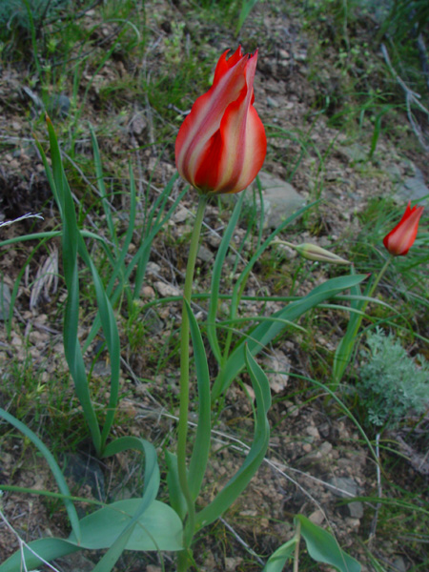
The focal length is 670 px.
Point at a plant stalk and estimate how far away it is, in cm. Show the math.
Location: (186, 383)
Edge pixels: (180, 569), (200, 194)
Span in the image = √((200 - 180)² + (569 - 194)²) = 376 px
True span ≈ 16.8 cm
Depth = focal length · true span / span in the image = 670 · 16.8 / 376 = 29.9 cm
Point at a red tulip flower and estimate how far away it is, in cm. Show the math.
Location: (223, 131)
Edge pixels: (210, 192), (240, 47)
Span in the image = √((240 - 210)² + (192 - 47)²) = 148 px
True span ≈ 5.9 cm
Depth = focal length · true span / span in the image = 670 · 5.9 / 148 = 26.7 cm
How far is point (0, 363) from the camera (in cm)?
38.1
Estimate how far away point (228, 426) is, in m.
0.42
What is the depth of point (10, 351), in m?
0.39
